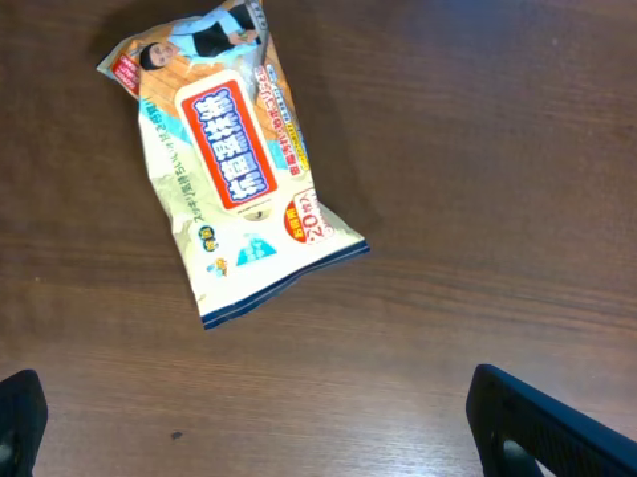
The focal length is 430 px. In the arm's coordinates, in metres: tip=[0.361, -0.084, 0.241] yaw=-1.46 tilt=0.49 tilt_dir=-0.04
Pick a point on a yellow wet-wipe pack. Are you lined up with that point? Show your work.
Yellow wet-wipe pack: at (256, 232)
Where the gripper would land: (233, 291)
Offset right in the picture ≈ 0.017 m
Offset up in the picture ≈ 0.044 m
Picture right, in the arm's axes = (cos(yaw), sin(yaw)) = (cos(-1.46), sin(-1.46)) = (0.111, -0.994)
Picture up, in the arm's axes = (-sin(yaw), cos(yaw)) = (0.994, 0.111)
Move = offset right × picture right + offset up × picture up = 0.017 × (0.111, -0.994) + 0.044 × (0.994, 0.111) = (0.046, -0.012) m
New position = tip + move = (0.361, -0.084) + (0.046, -0.012) = (0.407, -0.096) m
Distance to move = √(0.046² + (-0.012)²) = 0.048 m
Lined up (within 0.02 m)? 0.048 ≥ 0.02, so no
